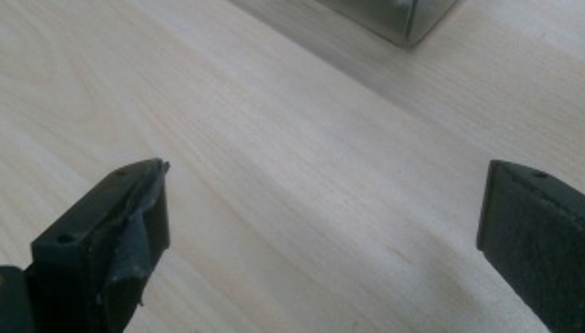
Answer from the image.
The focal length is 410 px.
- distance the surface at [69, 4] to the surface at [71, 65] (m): 0.04
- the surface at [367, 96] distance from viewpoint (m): 0.15
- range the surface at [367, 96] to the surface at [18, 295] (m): 0.12
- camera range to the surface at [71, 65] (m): 0.17
